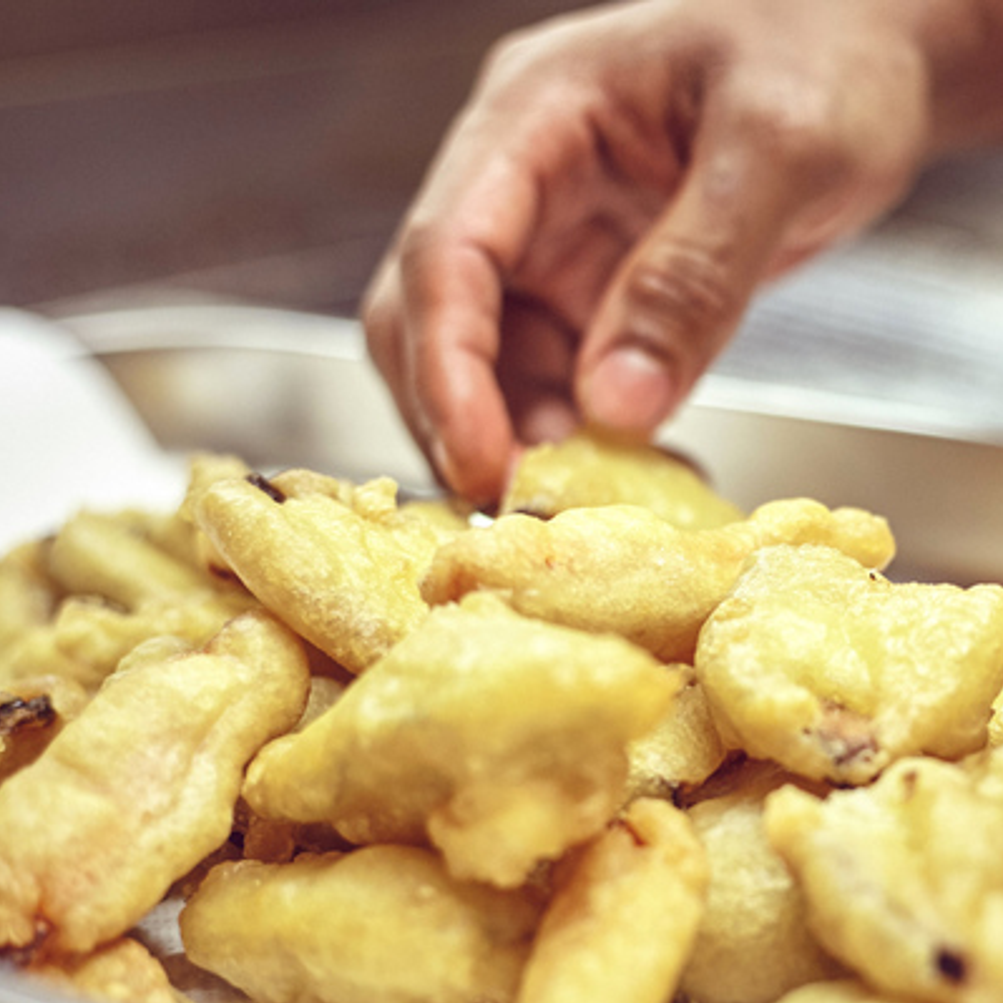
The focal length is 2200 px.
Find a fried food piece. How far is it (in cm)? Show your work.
Location: (637, 566)
Edges: (421, 586), (893, 541)
Apparent size = sqrt((893 - 421)**2 + (586 - 541)**2) = 474 px
Physical size ~ 8.5 cm
Depth = focal length * physical size / apparent size = 2200 * 8.5 / 474 = 39.5 cm
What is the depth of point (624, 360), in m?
0.52
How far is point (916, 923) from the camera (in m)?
0.34
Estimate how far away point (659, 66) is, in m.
0.56
